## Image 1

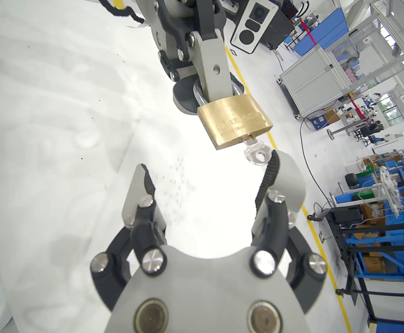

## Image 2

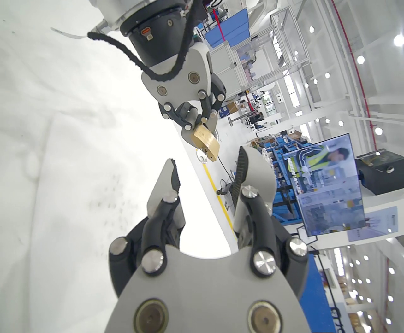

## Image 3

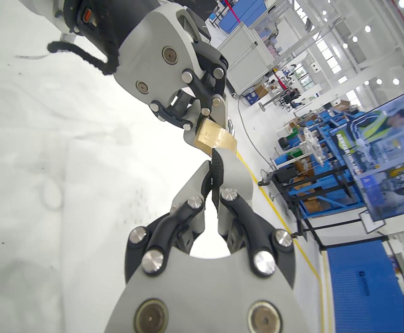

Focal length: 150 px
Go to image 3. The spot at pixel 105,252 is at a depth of 21.3 centimetres.
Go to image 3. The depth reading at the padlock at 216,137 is 14.7 centimetres.
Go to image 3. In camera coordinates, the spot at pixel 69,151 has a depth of 23.6 centimetres.
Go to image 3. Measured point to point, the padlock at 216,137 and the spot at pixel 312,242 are 357.2 centimetres apart.
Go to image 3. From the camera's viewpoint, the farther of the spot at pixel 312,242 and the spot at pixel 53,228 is the spot at pixel 312,242.
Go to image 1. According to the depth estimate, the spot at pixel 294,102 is 324.8 centimetres from the camera.
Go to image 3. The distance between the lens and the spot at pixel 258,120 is 378.8 centimetres.
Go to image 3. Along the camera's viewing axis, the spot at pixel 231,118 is 267.8 centimetres out.
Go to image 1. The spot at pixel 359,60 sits 221.1 centimetres from the camera.
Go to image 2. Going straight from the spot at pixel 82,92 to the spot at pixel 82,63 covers 7.5 centimetres.
